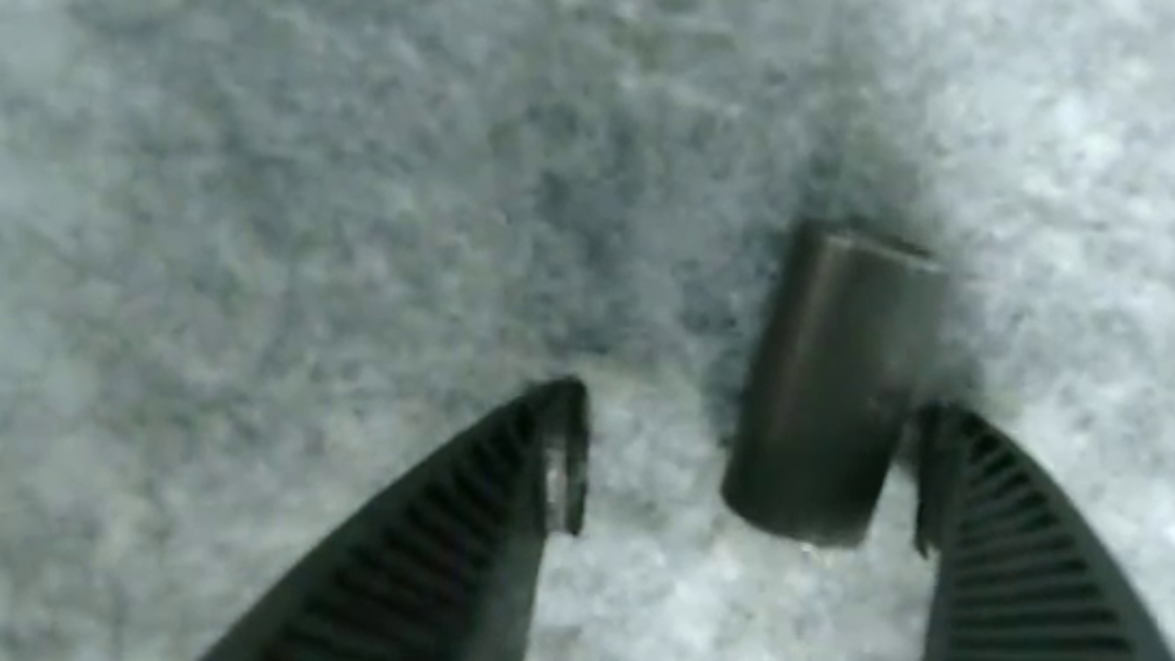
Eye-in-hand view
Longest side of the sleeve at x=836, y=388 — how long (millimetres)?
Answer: 34 millimetres
